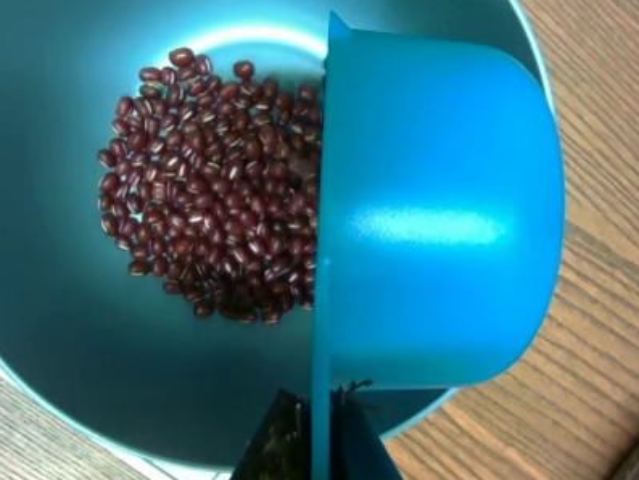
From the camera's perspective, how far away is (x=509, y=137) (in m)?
0.102

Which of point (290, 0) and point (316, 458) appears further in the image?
point (290, 0)

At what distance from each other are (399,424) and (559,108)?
17.8 cm

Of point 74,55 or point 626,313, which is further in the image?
point 626,313

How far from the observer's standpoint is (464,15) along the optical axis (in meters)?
0.151

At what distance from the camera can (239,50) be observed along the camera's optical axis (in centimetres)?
19.1

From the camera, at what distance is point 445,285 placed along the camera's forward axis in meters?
0.101

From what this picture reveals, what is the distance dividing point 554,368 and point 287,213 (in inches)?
6.74

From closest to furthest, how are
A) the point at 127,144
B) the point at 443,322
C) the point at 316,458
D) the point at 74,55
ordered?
the point at 316,458
the point at 443,322
the point at 74,55
the point at 127,144

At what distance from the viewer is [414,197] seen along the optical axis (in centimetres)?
9.9

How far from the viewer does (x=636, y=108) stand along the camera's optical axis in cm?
25.2

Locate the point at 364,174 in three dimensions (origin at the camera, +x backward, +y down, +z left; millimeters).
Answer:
(-99, -12, -9)

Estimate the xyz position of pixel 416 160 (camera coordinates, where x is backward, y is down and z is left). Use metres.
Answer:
(-0.099, -0.015, -0.019)

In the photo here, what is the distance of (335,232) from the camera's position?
0.098 m

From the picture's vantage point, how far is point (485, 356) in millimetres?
108

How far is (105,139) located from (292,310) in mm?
94

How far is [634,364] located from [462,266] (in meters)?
0.231

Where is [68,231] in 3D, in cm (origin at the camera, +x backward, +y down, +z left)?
(-17.9, -0.3, 8.6)

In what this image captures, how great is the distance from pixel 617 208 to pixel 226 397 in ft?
0.690

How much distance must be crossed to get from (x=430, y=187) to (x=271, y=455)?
0.056m

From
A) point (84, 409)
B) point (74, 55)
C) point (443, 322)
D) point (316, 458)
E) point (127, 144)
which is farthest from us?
point (127, 144)

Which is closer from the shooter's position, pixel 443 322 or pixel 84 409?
pixel 443 322

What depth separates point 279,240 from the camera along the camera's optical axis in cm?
19.3
